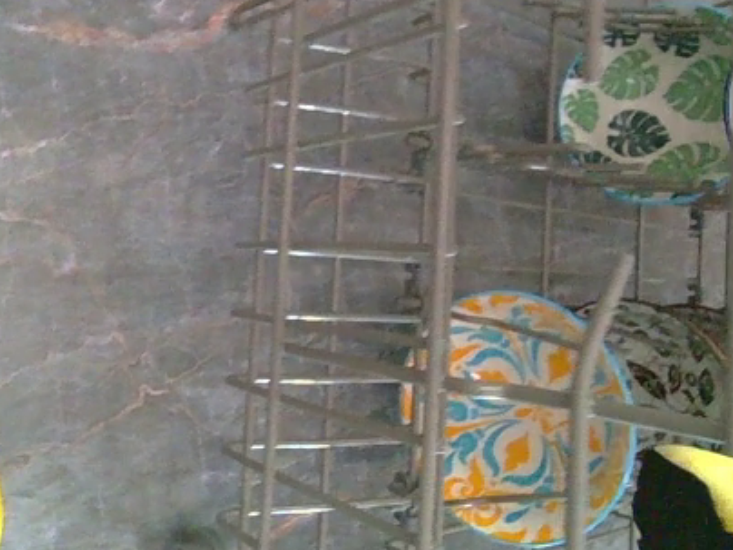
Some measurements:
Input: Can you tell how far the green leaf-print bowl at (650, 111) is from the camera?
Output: The green leaf-print bowl at (650, 111) sits about 48.4 centimeters away.
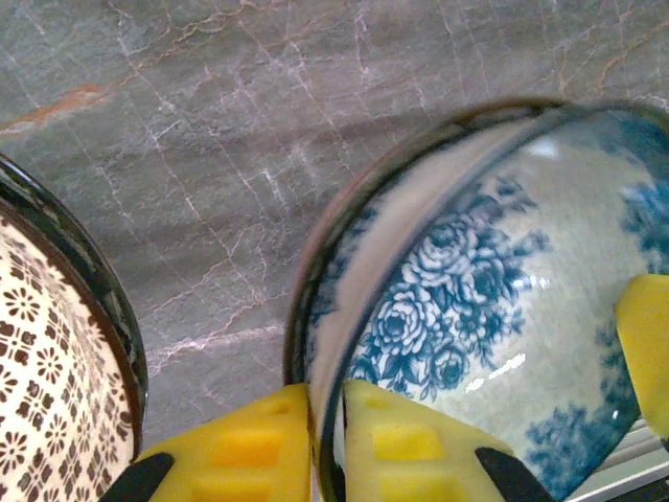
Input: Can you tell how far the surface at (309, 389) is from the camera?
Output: The surface at (309, 389) sits about 8.3 centimeters away.
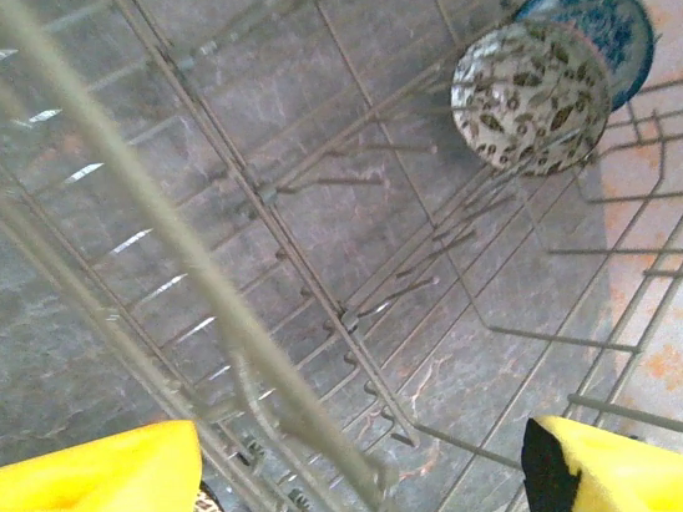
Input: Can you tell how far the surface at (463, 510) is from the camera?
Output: The surface at (463, 510) sits about 44.3 centimeters away.
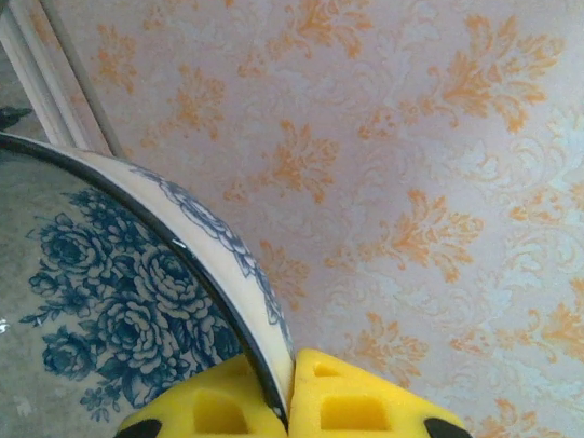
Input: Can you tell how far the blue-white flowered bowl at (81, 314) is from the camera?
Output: The blue-white flowered bowl at (81, 314) sits about 13.5 centimeters away.
